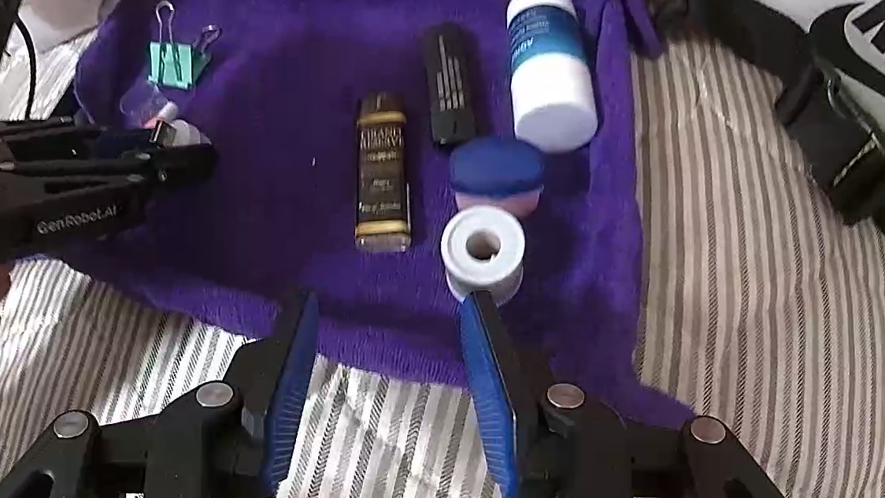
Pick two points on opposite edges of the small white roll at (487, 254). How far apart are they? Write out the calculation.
Actual span ≈ 2.8 cm
Edges: (441, 251), (523, 258)
Span in pixels = sqrt((523 - 441)^2 + (258 - 251)^2) = 82 px
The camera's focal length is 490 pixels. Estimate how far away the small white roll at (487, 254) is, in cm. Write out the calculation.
Distance = focal length * actual span / span in pixels = 490 * 2.8 / 82 = 16.7 cm
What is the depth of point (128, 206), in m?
0.16
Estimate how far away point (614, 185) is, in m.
0.16
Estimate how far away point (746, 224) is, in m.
0.17
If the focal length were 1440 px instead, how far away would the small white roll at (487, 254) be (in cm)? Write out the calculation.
Distance = focal length * actual span / span in pixels = 1440 * 2.8 / 82 = 49.2 cm
